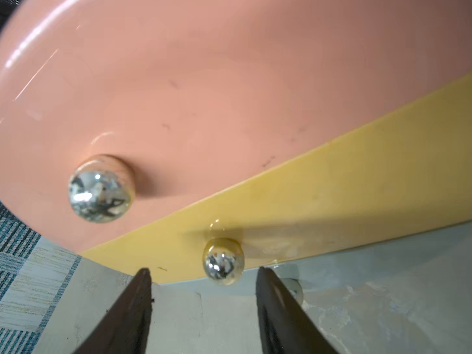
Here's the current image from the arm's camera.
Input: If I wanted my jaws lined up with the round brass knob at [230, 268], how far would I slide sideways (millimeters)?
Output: 12 mm to the right.
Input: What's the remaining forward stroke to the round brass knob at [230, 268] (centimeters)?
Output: 1.1 cm.
